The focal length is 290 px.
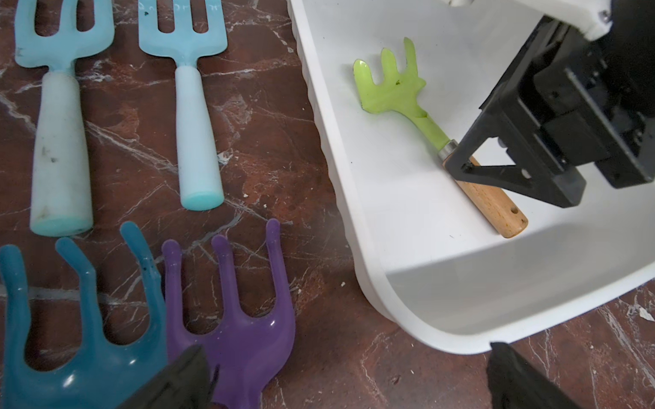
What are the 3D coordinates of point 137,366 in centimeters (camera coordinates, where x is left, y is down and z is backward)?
(10.1, 8.1, -16.5)

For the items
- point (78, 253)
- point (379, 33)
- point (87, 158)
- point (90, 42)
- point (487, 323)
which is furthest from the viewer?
point (379, 33)

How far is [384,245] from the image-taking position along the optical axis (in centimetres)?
21.7

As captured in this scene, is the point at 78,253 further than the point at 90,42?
No

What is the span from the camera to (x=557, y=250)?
23.7 cm

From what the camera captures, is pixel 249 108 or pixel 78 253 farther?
pixel 249 108

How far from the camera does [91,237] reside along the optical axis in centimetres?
18.8

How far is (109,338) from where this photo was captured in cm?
17.3

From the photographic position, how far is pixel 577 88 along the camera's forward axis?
109 millimetres

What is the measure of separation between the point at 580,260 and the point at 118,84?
38.4 centimetres

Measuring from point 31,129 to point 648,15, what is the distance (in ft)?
1.10

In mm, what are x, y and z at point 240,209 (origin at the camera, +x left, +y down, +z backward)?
(61, 3, -210)

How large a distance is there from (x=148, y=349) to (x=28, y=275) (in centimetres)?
8.0

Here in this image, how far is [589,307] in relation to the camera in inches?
5.97

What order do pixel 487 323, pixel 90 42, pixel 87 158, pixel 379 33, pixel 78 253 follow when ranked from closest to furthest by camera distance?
pixel 487 323 < pixel 78 253 < pixel 87 158 < pixel 90 42 < pixel 379 33

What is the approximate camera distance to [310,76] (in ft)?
0.55

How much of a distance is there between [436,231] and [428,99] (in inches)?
4.97

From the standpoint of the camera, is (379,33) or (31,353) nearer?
(31,353)

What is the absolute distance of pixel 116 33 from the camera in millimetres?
239

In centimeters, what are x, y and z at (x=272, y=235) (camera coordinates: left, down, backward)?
(3.7, 2.0, -20.1)

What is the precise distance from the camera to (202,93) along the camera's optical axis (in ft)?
0.71

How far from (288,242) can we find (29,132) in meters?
0.18

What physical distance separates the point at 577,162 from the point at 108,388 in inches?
10.17
